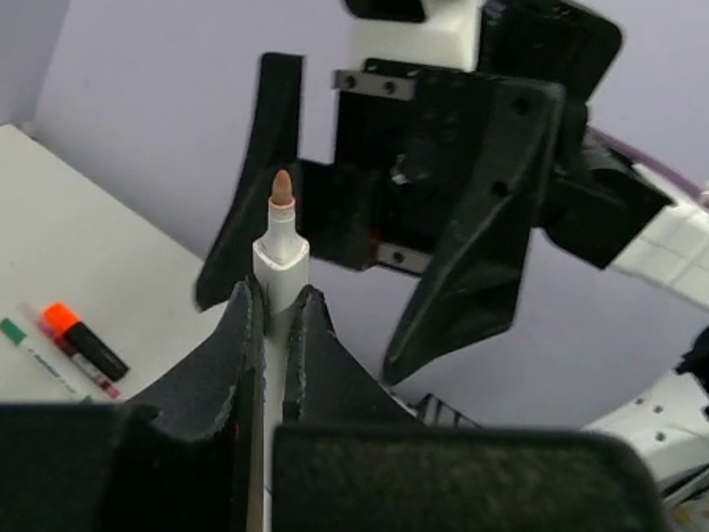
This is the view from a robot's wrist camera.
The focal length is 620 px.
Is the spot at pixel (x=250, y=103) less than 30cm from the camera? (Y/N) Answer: N.
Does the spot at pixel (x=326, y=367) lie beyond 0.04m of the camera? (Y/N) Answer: Y.
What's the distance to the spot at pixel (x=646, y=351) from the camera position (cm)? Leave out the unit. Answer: 79.1
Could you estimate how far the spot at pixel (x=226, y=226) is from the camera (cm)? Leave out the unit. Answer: 26.2
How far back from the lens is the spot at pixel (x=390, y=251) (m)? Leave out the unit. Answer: 0.299
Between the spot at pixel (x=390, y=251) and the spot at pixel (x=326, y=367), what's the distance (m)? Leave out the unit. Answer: 0.207
